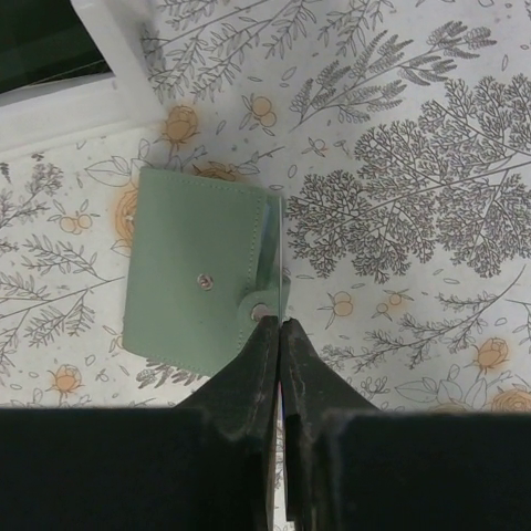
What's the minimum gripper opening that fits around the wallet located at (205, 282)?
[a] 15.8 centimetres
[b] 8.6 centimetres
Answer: b
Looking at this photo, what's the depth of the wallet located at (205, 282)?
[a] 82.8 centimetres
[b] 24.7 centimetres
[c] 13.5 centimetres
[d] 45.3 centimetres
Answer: b
